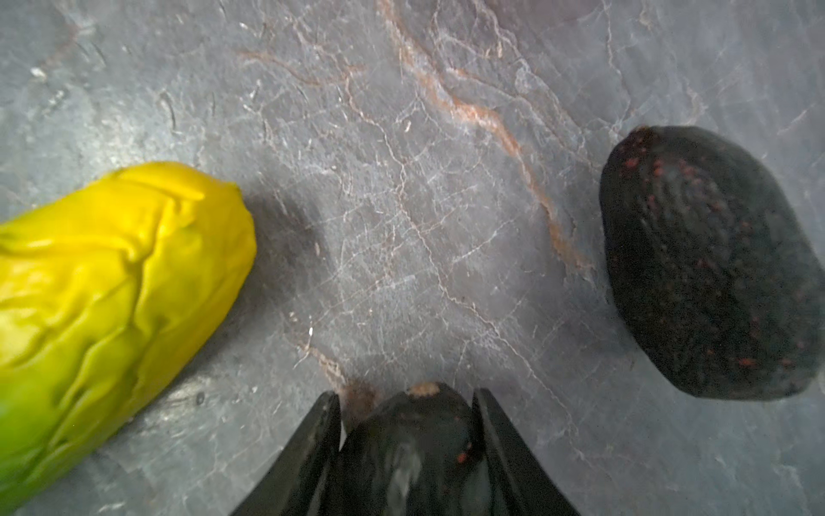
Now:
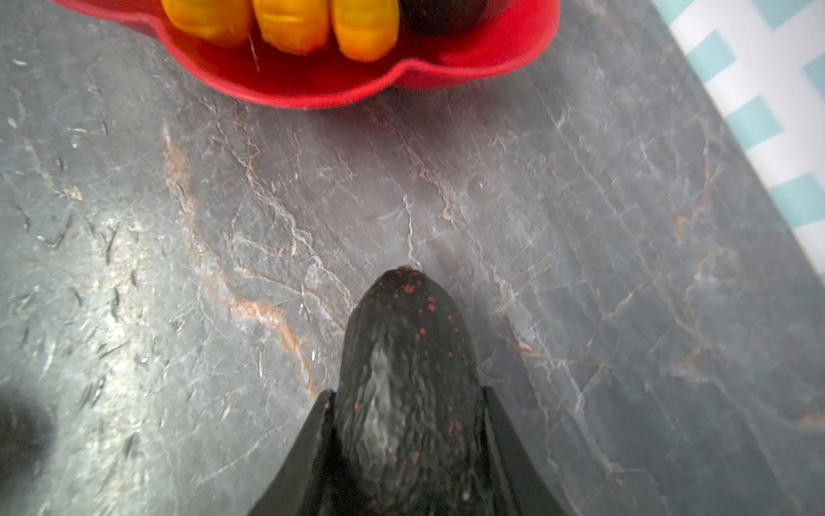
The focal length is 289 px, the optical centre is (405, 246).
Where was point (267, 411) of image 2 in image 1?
[499, 206]
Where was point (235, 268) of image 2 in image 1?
[447, 69]
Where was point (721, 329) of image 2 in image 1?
out of view
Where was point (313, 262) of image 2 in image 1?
[521, 66]
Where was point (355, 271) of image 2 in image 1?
[560, 77]
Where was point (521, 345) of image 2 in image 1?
hidden
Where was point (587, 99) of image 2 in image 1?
out of view
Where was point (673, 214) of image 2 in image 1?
out of view
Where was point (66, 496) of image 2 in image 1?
[350, 270]
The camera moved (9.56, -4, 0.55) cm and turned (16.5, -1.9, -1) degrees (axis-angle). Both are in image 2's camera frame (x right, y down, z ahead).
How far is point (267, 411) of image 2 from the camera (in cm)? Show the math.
In image 1: (499, 206)
Lens distortion: small, but non-square pixels can throw off triangulation
Depth by eye ≈ 11.1 cm
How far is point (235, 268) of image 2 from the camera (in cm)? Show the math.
In image 1: (447, 69)
Lens distortion: small, but non-square pixels can throw off triangulation
Depth by eye ≈ 12.5 cm
